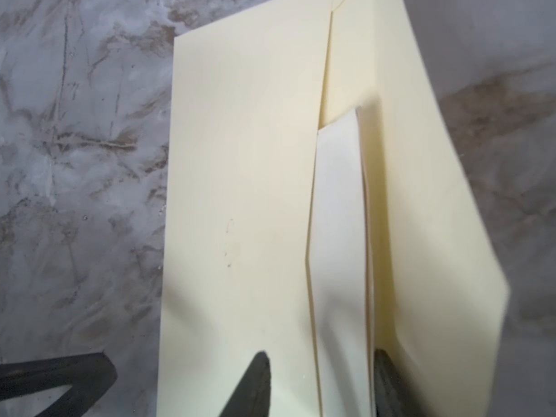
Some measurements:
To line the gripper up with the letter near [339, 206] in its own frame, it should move 9 millimeters to the right and 31 millimeters up.
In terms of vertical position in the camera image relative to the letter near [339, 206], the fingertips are further down.
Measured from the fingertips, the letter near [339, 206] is 51 millimeters away.
